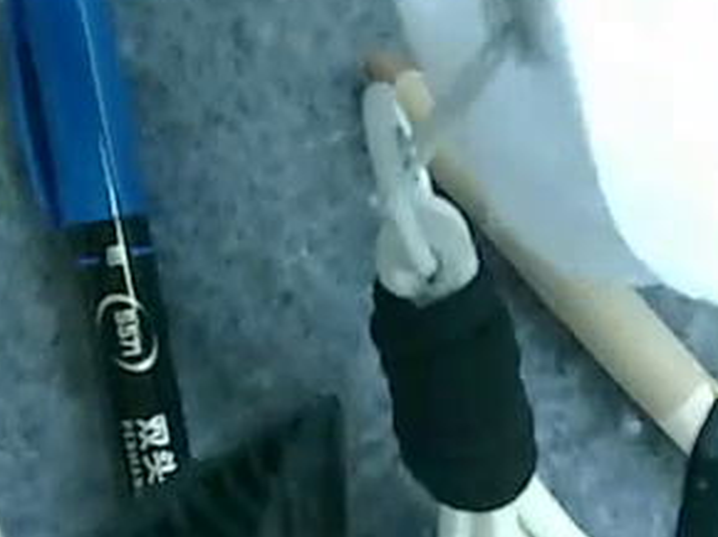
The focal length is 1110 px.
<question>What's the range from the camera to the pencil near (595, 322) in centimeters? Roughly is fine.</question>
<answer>Approximately 16 cm.</answer>
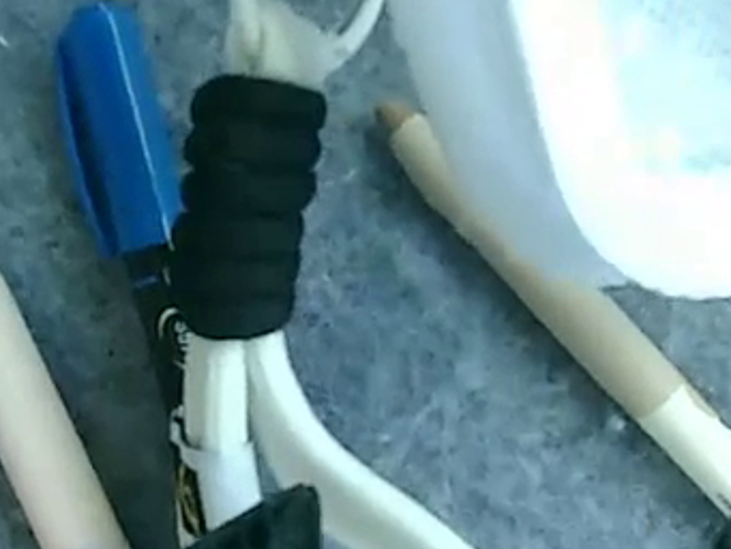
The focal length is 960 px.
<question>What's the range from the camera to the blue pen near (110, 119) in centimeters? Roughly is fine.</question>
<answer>Approximately 16 cm.</answer>
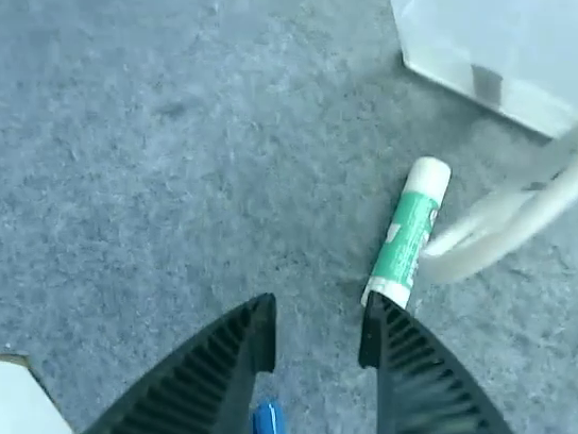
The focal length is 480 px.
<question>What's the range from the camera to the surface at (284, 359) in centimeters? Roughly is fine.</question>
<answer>Approximately 22 cm.</answer>
